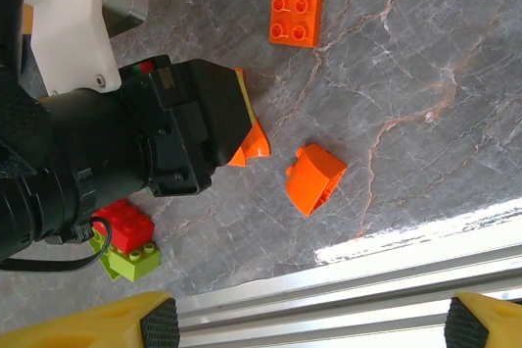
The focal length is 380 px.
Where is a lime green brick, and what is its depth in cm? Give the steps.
Pixel: (134, 265)
Endpoints: (110, 266), (159, 259)
Size in the image = sqrt((159 - 110)^2 + (266 - 259)^2) = 49 px
Physical size: about 4.4 cm
Distance from the camera = focal length * physical size / size in the image = 380 * 4.4 / 49 = 34.1 cm
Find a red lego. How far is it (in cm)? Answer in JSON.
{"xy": [132, 226], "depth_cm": 34.3}
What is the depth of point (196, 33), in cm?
28.6
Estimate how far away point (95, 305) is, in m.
0.448
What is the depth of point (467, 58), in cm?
21.1
